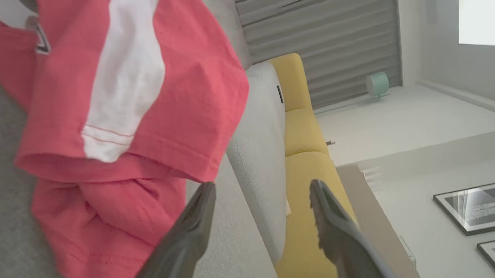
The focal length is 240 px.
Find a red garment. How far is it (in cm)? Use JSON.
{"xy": [132, 92], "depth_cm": 13.3}
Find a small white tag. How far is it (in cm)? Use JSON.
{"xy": [5, 7], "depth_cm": 11.6}
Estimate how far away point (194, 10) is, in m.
0.21
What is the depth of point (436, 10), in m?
2.71
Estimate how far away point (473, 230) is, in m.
1.41
